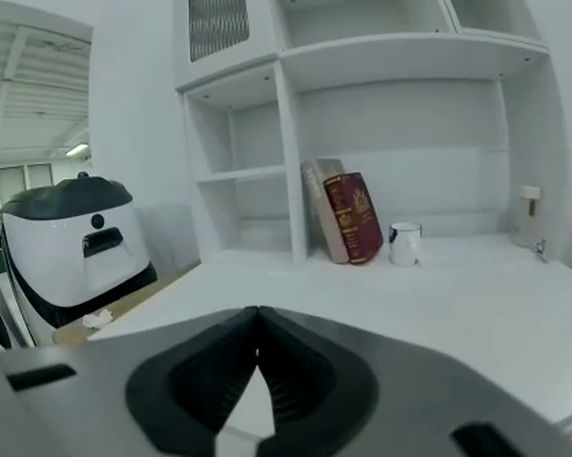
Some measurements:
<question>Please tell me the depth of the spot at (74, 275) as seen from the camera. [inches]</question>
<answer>19.1 in.</answer>
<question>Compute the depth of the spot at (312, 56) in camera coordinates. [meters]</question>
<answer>0.392 m.</answer>
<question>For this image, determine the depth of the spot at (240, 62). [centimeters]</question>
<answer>39.1 cm.</answer>
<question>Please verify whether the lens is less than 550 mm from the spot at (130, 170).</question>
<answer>No.</answer>
